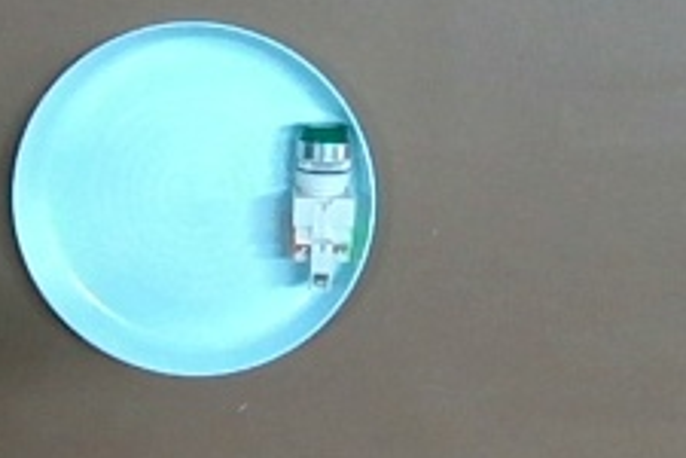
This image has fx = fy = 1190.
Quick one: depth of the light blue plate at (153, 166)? 24.1 inches
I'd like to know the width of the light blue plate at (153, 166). 7.3 inches
